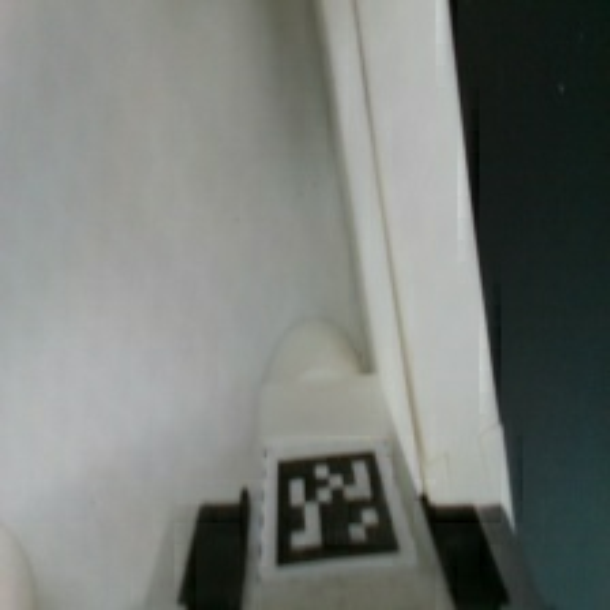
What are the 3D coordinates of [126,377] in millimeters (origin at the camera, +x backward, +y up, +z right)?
(-132, -13, -56)

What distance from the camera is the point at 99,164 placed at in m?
0.122

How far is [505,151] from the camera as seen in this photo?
0.431 ft

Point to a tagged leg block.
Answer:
[333,486]

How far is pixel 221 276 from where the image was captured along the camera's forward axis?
0.424ft

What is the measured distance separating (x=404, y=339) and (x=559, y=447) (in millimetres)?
78

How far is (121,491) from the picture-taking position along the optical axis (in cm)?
13.8

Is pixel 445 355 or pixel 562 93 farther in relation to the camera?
pixel 562 93

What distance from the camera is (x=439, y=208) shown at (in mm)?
102

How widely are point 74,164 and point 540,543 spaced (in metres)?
0.167

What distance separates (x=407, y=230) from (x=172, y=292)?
0.230 feet

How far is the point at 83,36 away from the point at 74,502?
8.0 centimetres

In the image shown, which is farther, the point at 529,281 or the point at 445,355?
the point at 529,281

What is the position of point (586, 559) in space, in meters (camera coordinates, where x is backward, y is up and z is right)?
(-0.156, -0.053, 0.101)

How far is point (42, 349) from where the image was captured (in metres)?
0.130

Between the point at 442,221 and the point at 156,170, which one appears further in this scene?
the point at 156,170

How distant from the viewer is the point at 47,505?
13.7 centimetres

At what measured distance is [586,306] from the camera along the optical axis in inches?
5.55
